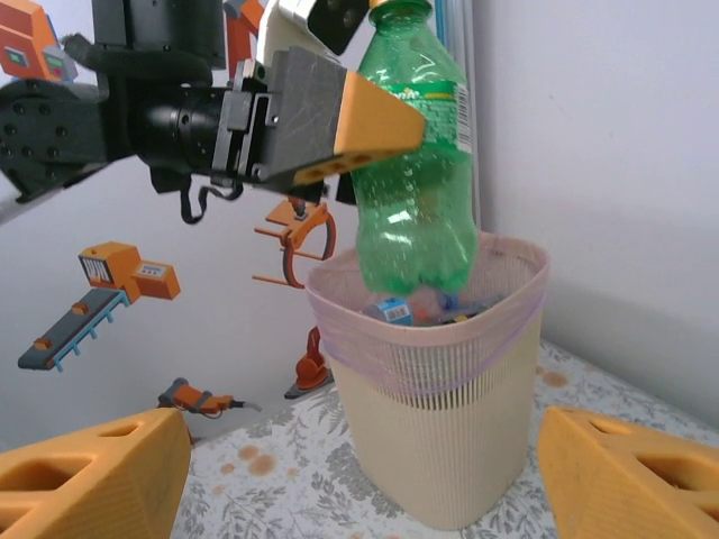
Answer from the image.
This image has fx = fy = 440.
Along the gripper's pointing direction, how far is the fingertip plane from the green bottle at 413,168? Approx. 5.4 inches.
Find the left/right offset of the green bottle at 413,168 relative to the tips of the gripper. Roughly 1.0 inches to the right.
Left or right of the gripper: the bin at 444,438? Right for the bin at 444,438.
distance camera the bin at 444,438 18.1 inches, roughly.
